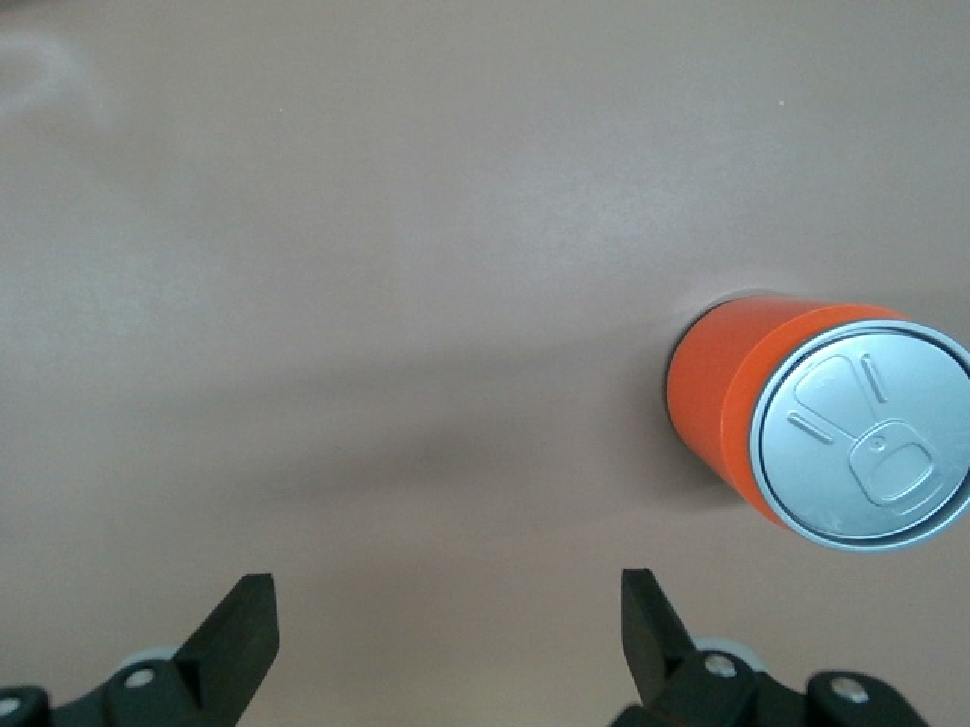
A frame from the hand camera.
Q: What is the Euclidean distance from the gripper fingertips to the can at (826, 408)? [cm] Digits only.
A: 34.1
